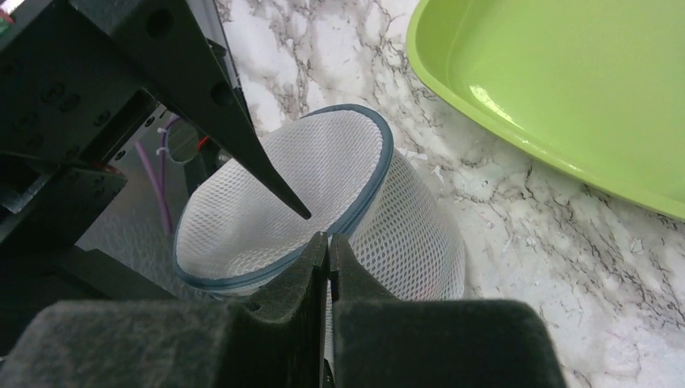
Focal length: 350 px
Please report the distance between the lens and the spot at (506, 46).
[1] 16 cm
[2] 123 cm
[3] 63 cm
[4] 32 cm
4
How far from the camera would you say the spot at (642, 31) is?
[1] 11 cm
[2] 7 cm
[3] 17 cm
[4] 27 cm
4
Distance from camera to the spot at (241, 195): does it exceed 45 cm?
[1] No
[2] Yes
1
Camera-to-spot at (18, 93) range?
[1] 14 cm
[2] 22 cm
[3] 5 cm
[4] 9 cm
4
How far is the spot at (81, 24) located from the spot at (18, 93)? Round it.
2 cm
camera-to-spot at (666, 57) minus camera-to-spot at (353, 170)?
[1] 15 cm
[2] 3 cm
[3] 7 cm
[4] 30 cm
3
